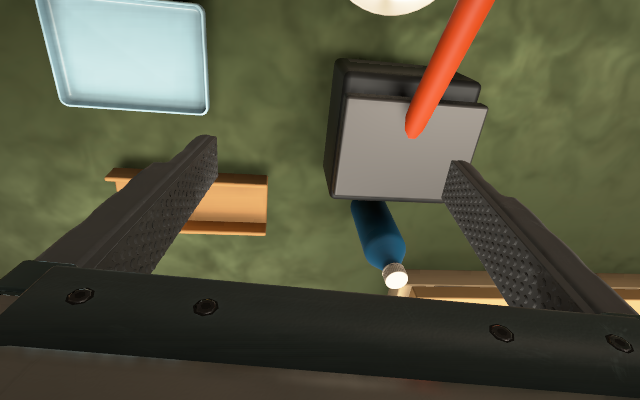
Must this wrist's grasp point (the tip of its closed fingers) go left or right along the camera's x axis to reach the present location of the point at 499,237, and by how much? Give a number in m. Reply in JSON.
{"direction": "right", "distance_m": 0.063}

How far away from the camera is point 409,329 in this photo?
7.2 cm

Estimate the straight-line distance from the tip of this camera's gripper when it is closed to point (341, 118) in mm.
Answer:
210

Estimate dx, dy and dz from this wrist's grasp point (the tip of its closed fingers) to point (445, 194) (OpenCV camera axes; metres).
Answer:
(0.064, 0.015, 0.000)

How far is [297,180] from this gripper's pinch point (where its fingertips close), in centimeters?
35.8

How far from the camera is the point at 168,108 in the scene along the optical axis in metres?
0.485

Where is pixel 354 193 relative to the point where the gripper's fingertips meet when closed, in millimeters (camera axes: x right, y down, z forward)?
(34, 10, 231)

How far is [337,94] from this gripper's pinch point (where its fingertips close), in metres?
0.255

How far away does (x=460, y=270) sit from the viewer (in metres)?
0.681

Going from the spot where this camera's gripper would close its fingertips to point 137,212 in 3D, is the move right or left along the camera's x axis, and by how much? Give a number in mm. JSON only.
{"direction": "left", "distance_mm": 67}

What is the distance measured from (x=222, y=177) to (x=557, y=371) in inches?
19.83

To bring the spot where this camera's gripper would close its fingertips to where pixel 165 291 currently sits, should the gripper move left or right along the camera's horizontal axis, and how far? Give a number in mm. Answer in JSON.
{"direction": "left", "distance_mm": 38}

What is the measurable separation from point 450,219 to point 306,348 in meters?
0.603

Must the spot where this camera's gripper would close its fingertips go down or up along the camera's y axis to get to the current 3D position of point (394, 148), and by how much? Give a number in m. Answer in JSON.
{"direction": "up", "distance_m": 0.040}

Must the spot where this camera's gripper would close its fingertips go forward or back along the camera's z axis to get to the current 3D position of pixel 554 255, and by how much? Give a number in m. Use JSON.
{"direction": "back", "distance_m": 0.086}

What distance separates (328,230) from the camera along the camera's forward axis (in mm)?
614

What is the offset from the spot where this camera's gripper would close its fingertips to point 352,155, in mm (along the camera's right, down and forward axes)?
(29, -32, 207)

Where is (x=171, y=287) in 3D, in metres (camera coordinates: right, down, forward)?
(-0.030, 0.018, 0.075)

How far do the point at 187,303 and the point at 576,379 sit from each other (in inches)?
2.85

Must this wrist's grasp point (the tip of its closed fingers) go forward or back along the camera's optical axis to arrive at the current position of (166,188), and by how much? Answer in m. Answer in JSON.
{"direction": "back", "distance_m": 0.069}
